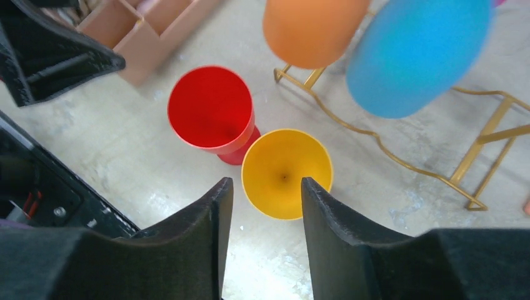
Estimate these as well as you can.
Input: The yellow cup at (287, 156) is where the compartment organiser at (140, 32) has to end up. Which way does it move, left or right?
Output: right
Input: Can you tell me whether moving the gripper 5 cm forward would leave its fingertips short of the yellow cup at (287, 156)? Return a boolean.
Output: True
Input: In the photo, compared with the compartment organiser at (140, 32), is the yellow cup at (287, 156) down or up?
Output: down
